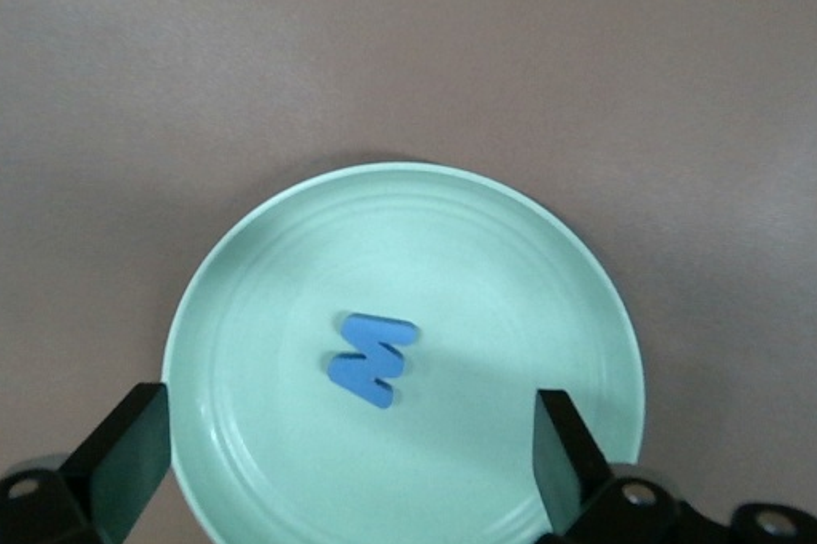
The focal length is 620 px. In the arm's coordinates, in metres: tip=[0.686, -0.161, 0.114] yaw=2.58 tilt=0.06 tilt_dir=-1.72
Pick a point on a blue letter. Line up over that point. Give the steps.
Blue letter: at (371, 357)
Going straight down, the gripper lands at: (375, 319)
Offset right in the picture ≈ -0.002 m
Offset up in the picture ≈ -0.017 m
Picture right, in the arm's axes = (cos(yaw), sin(yaw)) = (cos(2.58), sin(2.58)) = (-0.846, 0.533)
Picture up, in the arm's axes = (-sin(yaw), cos(yaw)) = (-0.533, -0.846)
Move = offset right · picture right + offset up · picture up = -0.002 · (-0.846, 0.533) + (-0.017) · (-0.533, -0.846) = (0.011, 0.013) m
Goal = tip + move = (0.686, -0.161) + (0.011, 0.013) = (0.697, -0.148) m
Length of the move = √(0.011² + 0.013²) = 0.017 m
Lined up already (within 0.02 m)? 0.017 < 0.02, so yes
